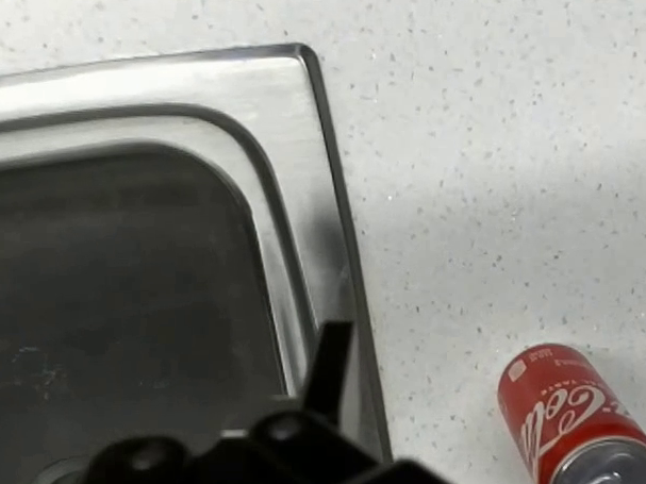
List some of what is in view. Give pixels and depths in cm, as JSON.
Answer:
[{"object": "red can", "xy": [574, 416], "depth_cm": 33.9}]

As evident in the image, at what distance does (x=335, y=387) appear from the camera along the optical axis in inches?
5.18

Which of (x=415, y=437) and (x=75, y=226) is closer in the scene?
(x=415, y=437)

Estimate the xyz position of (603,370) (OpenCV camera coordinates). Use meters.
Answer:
(0.159, 0.073, 0.423)

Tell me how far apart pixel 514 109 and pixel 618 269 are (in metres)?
0.106

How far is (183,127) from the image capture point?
0.394m

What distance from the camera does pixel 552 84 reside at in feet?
1.255

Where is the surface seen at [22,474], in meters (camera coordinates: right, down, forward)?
(-0.215, 0.169, 0.592)

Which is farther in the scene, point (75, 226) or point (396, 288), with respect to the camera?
point (75, 226)

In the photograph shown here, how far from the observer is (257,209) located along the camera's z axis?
0.403m

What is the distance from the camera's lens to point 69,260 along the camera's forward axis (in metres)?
0.543

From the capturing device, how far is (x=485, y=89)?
0.384 metres

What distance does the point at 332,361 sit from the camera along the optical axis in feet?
0.461

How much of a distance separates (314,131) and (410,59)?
5.9 cm

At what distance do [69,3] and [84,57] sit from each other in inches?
0.97

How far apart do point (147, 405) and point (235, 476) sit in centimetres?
48.3

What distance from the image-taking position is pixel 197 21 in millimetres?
379

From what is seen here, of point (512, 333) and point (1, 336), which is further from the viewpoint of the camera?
point (1, 336)
